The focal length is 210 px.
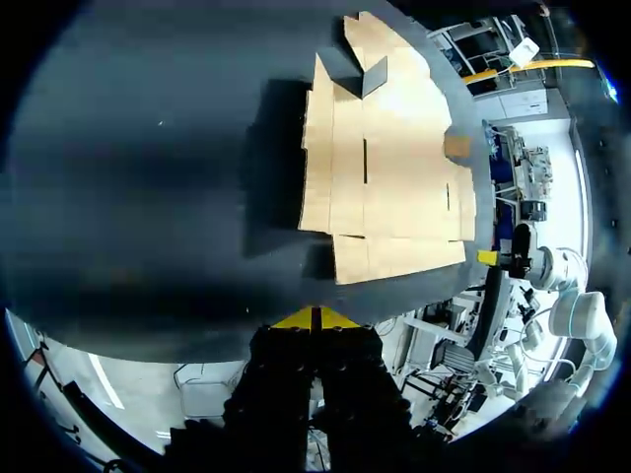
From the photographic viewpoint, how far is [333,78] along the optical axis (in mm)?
160

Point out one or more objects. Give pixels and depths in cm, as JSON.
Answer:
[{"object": "flat box", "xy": [389, 168], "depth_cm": 19.6}]

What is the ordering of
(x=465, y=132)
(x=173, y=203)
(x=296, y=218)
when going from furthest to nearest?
(x=465, y=132) > (x=296, y=218) > (x=173, y=203)

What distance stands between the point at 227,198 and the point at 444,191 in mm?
291

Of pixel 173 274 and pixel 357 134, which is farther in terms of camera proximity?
pixel 357 134

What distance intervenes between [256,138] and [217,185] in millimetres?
42

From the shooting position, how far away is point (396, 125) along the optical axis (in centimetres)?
20.5

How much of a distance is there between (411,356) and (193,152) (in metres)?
2.04

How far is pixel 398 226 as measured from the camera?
0.20m

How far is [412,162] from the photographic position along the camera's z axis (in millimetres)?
221

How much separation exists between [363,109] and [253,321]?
0.684 ft

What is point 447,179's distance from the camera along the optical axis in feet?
0.91

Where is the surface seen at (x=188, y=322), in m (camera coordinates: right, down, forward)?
(-0.082, 0.059, 0.106)

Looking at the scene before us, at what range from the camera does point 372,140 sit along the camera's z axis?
18.3cm

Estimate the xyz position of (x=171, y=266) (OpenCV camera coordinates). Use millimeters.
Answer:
(-87, 21, 101)

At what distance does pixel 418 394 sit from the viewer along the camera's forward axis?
6.548 feet

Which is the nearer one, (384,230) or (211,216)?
(211,216)

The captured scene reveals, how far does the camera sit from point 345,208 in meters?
0.17
